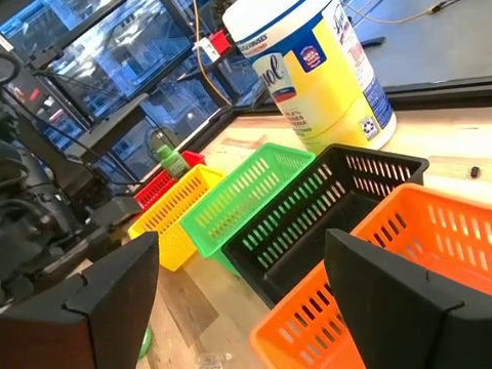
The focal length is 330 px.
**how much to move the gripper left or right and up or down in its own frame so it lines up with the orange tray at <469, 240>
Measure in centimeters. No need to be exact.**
right by 14cm; down by 5cm

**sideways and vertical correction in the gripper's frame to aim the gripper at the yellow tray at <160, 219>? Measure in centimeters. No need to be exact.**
left by 10cm; down by 18cm

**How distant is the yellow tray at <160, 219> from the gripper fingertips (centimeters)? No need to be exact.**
43cm

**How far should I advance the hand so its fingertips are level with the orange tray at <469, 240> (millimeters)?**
82mm

